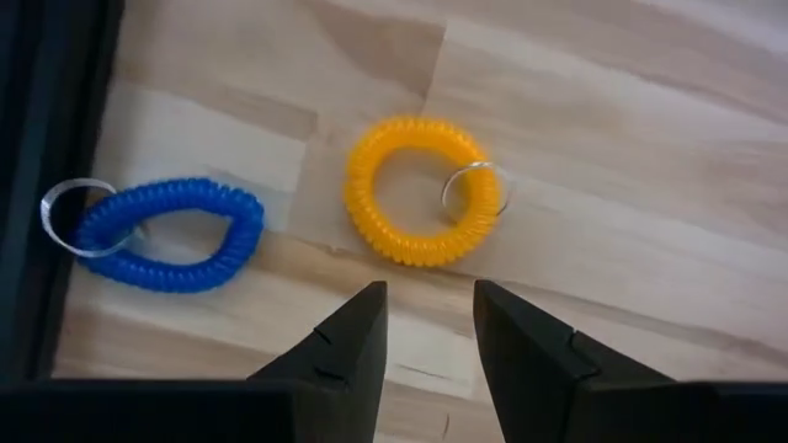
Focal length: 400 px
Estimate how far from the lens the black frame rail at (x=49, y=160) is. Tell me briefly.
0.116 m.

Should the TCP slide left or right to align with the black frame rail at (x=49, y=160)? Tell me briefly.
left

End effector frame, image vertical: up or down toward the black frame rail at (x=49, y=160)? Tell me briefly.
Should be up.

